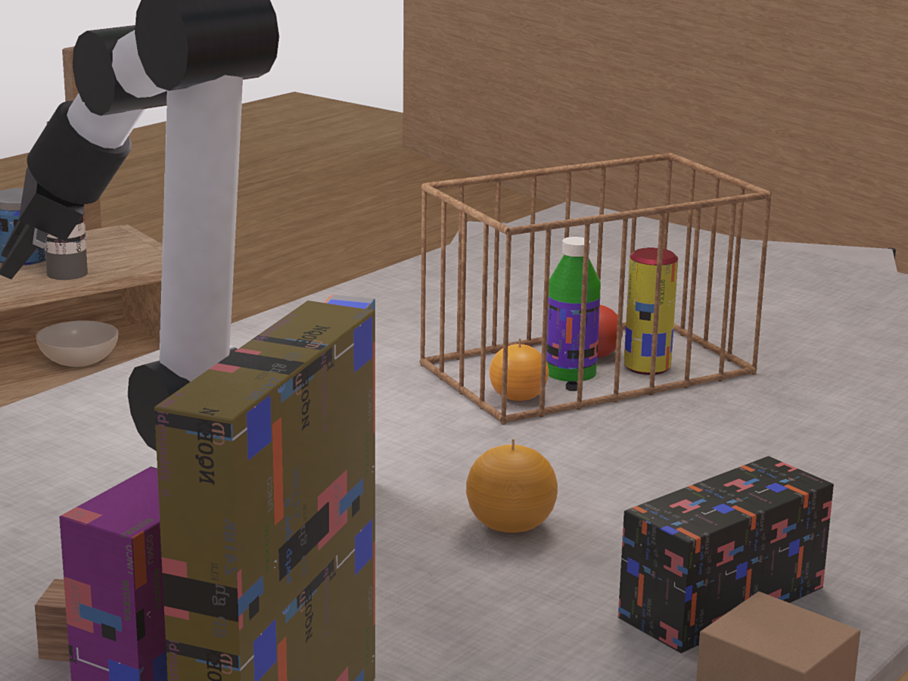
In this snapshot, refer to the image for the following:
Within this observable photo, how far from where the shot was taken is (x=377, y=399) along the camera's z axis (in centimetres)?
179.3

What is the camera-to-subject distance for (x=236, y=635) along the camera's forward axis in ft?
3.41

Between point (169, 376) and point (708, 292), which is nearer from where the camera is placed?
point (169, 376)

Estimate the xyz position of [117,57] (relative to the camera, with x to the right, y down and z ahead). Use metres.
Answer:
(-0.278, -0.234, 1.396)

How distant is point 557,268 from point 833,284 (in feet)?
1.69

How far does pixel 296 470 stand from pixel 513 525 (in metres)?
0.43

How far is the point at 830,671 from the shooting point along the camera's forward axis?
1228 mm

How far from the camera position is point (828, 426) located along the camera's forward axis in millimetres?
1746

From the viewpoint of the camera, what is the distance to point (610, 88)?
549.3 cm

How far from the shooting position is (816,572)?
140.8 centimetres

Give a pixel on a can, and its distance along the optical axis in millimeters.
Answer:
[645, 309], 1843 millimeters

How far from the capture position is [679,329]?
199.1 centimetres

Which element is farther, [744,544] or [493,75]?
[493,75]

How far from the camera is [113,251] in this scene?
2631mm

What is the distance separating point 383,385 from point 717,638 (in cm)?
67.4

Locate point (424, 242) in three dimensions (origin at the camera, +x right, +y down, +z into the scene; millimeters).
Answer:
(-32, -107, 1836)

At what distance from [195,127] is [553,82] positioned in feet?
15.03

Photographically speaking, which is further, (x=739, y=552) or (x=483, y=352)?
(x=483, y=352)
